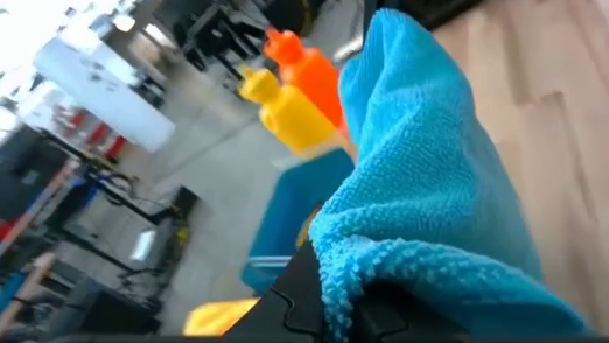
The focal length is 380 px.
In terms of depth, which comes first from the camera: the bin near (282,221) or the point at (113,44)?
=> The bin near (282,221)
What depth does the camera see the point at (312,35) at?
=> 4.26 m
Which has the larger depth value, the point at (230,309) or the point at (243,238)?
=> The point at (243,238)
